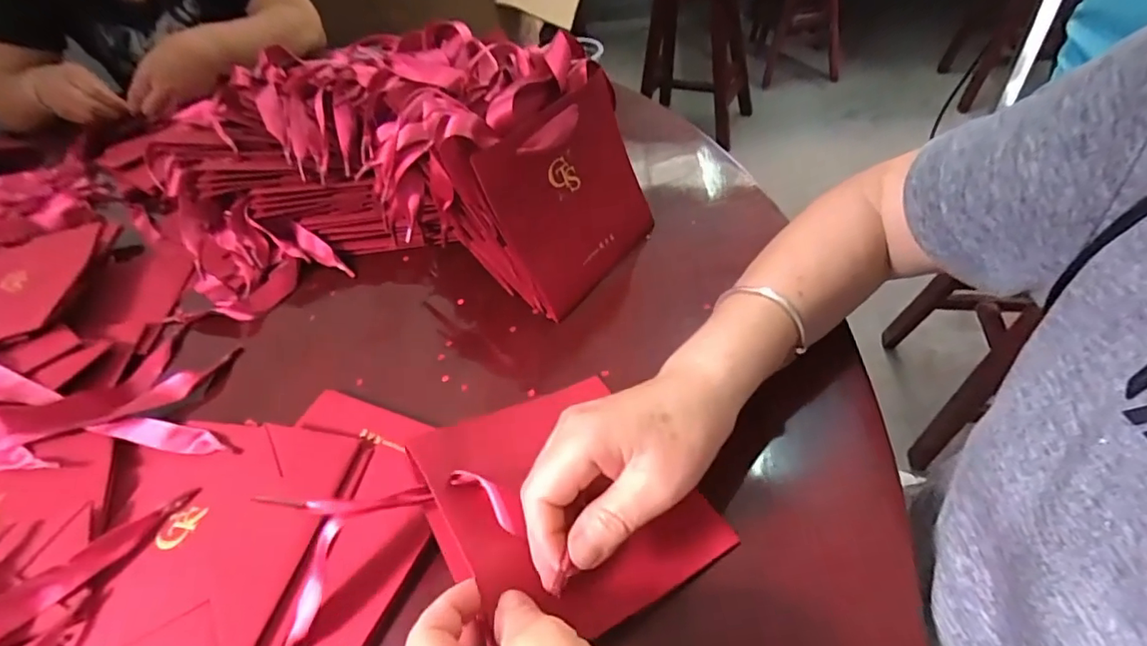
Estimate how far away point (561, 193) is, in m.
0.418
